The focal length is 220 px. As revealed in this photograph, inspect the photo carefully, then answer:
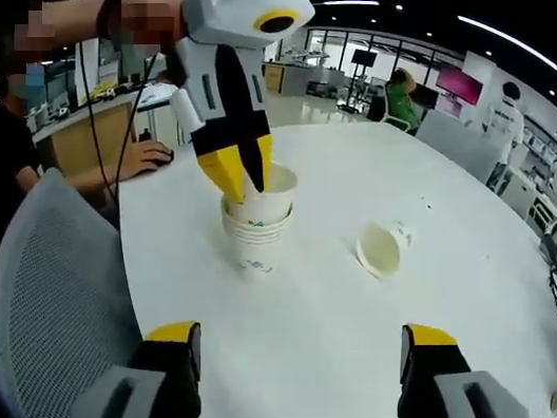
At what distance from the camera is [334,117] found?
348.5cm

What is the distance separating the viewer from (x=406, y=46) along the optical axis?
11.350ft

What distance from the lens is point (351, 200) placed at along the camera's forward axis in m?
0.421

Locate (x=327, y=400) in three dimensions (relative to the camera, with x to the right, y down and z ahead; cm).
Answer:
(4.4, 19.3, 15.5)

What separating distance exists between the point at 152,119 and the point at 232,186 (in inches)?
70.95

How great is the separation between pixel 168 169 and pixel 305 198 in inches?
12.12

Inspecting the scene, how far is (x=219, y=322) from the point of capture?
8.57 inches

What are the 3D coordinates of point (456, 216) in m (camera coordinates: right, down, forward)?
(0.450, 0.017, 0.429)

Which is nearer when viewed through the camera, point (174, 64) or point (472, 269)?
point (174, 64)

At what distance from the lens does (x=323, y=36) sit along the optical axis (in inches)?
180.80

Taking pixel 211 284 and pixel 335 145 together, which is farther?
pixel 335 145

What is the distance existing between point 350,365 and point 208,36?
0.323 meters

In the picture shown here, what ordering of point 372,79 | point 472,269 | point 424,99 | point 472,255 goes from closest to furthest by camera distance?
point 472,269
point 472,255
point 424,99
point 372,79

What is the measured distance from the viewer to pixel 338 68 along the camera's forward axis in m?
4.743

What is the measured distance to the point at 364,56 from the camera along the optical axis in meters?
3.064

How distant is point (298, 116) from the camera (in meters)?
3.253

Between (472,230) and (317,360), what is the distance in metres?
0.500
